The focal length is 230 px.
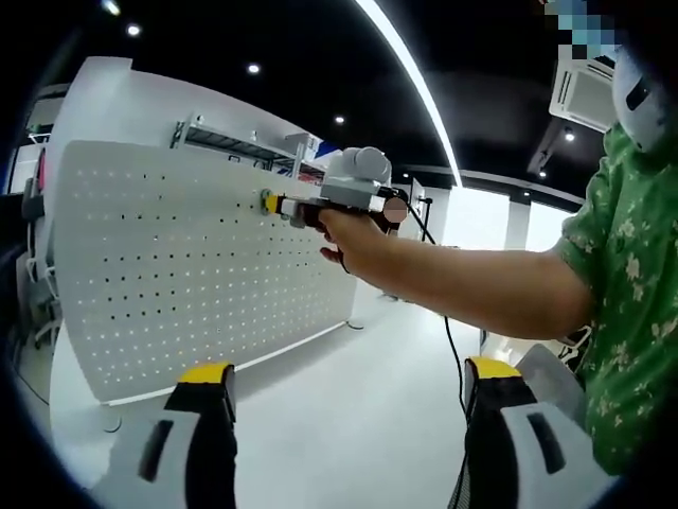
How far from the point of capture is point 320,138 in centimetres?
372.8

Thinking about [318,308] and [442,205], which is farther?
[442,205]

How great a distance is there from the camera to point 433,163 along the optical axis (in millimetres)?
4865

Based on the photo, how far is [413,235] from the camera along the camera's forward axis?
227.1cm

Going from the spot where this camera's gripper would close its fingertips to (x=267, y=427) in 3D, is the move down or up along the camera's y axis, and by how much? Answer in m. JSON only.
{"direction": "down", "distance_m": 0.199}

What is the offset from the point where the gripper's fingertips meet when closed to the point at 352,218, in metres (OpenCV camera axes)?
(0.009, -0.100, 0.142)

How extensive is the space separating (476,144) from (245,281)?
4.488 metres

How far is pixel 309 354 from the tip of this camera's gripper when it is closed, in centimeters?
40.2

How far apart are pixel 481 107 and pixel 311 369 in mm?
3467

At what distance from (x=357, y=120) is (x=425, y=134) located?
4.175 ft

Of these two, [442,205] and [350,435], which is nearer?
[350,435]

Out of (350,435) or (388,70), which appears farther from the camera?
(388,70)

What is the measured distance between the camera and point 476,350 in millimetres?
580

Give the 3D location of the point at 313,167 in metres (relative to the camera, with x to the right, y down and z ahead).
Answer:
(-0.471, -1.308, 2.939)

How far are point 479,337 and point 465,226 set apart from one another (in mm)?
5221

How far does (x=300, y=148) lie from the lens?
8.355 ft

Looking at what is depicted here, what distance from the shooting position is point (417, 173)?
18.527 ft

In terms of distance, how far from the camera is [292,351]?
477mm

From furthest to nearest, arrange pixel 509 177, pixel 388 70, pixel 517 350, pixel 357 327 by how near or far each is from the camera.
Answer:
pixel 509 177 > pixel 517 350 > pixel 388 70 > pixel 357 327

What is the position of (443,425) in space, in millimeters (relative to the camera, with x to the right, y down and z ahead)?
(170, 291, 285)

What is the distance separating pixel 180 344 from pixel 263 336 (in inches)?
7.04

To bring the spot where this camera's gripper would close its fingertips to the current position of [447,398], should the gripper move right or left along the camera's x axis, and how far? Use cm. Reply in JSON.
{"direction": "right", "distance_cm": 21.1}

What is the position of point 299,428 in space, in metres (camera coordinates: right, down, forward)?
(-0.071, 0.255, 0.262)

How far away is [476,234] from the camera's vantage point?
495.5cm

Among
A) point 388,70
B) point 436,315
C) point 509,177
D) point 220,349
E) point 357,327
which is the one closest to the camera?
point 220,349

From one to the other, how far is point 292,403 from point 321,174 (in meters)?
3.473

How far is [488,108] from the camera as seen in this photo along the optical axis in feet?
6.803
